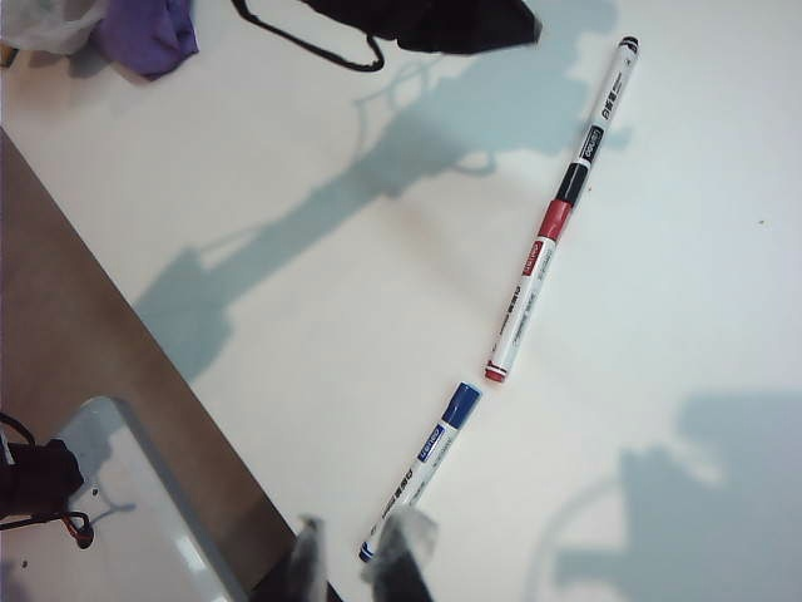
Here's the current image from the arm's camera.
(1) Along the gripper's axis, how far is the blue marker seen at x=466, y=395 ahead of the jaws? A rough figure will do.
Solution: About 10 inches.
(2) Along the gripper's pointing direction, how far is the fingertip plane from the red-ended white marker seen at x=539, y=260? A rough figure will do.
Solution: Around 13 inches forward.
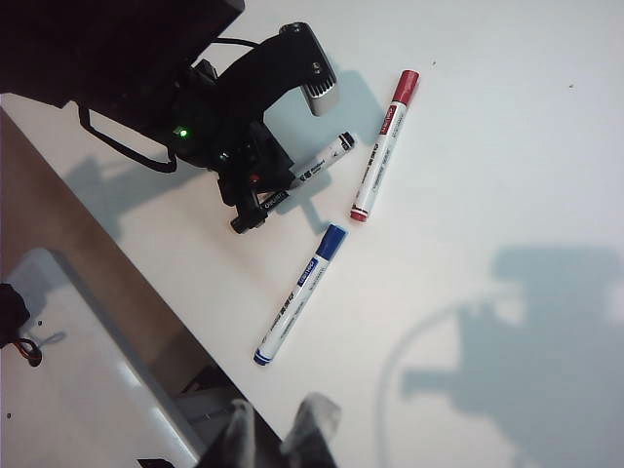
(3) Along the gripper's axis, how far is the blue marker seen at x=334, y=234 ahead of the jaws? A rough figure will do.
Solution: About 11 inches.
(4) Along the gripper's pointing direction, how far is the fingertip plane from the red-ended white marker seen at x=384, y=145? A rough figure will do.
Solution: Around 13 inches forward.
